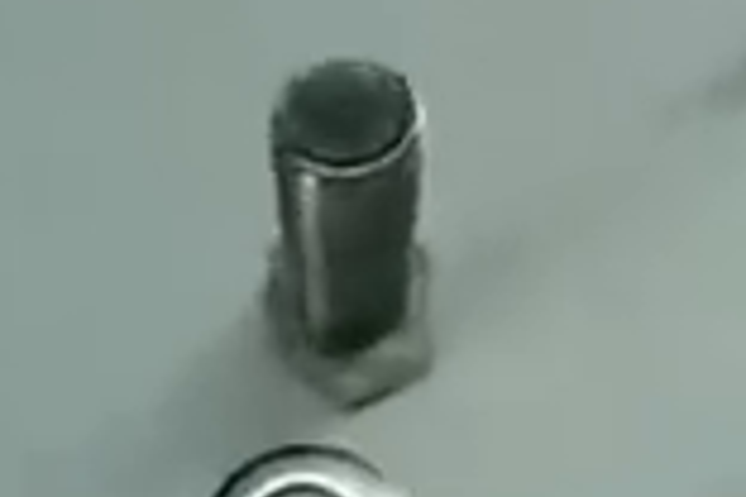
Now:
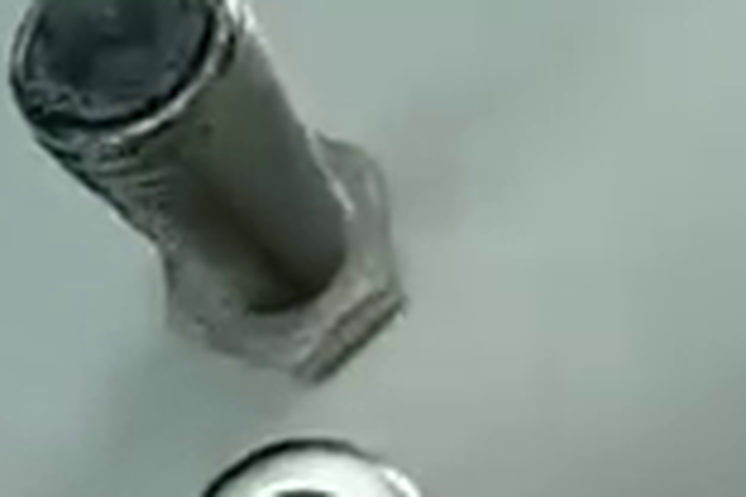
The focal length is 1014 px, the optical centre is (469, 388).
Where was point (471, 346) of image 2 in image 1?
[468, 416]
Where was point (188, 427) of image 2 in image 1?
[239, 416]
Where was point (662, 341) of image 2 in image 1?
[607, 448]
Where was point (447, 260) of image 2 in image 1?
[467, 352]
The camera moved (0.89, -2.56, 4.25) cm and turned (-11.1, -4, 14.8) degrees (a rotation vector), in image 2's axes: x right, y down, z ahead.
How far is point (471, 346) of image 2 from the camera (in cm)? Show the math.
Same point in image 1: (468, 416)
Lens distortion: small
Without the rotation = (468, 416) rotated by (11.1, 4, -14.8) degrees = (521, 210)
Disparity in y = 210 - 346 = -136 px
Pixels from centre = 210 - 388 = -178 px
Depth = (focal length × move down - pixels from centre × move ahead) / disparity = (1014 × (-2.56) - (-178) × 4.25) / (-136) = (-2595.84 - (-756.5)) / (-136) = -1839.34 / (-136) = 13.5 cm
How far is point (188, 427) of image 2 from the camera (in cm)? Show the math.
Same point in image 1: (239, 416)
Lens distortion: small
Without the rotation = (239, 416) rotated by (11.1, 4, -14.8) degrees = (300, 270)
Disparity in y = 270 - 427 = -157 px
Pixels from centre = 270 - 388 = -118 px
Depth = (focal length × move down - pixels from centre × move ahead) / disparity = (1014 × (-2.56) - (-118) × 4.25) / (-157) = (-2595.84 - (-501.5)) / (-157) = -2094.34 / (-157) = 13.3 cm
